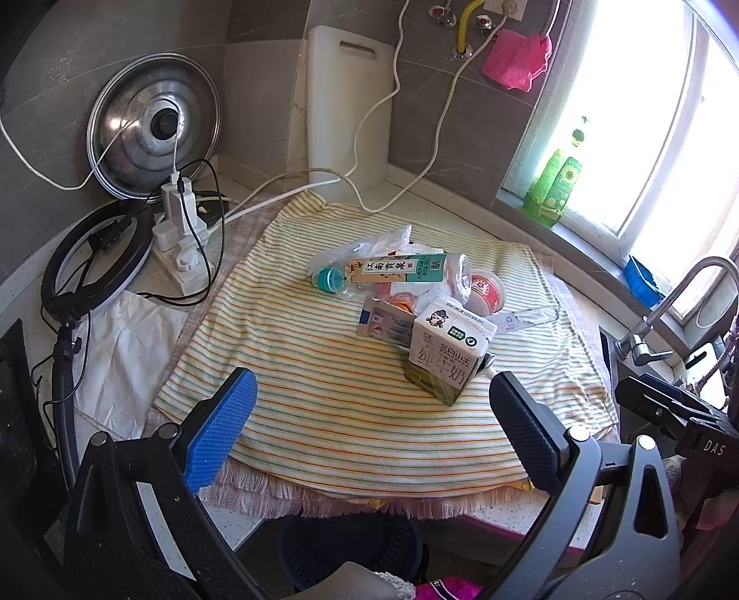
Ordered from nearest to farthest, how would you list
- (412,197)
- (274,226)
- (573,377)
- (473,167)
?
(573,377) → (274,226) → (473,167) → (412,197)

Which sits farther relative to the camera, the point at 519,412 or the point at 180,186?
the point at 180,186

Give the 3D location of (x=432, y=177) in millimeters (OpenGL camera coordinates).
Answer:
(153, 284, -660)

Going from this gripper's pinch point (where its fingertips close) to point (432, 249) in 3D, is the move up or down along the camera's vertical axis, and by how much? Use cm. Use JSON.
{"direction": "up", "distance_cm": 10.2}

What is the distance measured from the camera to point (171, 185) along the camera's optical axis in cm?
31.0

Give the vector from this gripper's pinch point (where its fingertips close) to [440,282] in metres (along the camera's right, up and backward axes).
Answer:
(0.067, 0.044, -0.138)

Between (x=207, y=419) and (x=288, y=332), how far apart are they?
24.9cm

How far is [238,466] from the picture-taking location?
206 millimetres

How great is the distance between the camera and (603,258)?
57.3cm

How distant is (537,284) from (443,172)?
1.138 ft

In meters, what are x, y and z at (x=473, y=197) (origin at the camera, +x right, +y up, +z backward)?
(0.248, 0.230, -0.635)

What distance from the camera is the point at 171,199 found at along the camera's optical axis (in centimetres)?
30.7

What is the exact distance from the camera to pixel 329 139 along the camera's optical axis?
466 mm

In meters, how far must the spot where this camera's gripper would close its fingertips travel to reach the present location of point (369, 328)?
0.201

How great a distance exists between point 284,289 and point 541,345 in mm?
383

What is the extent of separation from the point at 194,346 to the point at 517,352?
0.412 m

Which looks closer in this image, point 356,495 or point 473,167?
point 356,495

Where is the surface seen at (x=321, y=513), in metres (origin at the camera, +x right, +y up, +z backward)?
(-0.049, -0.219, -0.216)

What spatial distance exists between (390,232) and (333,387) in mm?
229

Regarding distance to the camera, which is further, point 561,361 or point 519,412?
point 561,361

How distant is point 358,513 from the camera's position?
23.0 cm

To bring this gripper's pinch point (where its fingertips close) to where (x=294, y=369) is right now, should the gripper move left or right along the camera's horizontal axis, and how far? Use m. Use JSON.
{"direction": "left", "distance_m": 0.080}

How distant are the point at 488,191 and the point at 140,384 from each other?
737 mm

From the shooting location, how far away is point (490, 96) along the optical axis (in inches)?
18.49

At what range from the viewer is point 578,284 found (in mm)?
572

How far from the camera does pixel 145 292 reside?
0.300 meters

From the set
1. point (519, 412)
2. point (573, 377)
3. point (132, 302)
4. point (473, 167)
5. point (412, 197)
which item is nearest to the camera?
point (519, 412)
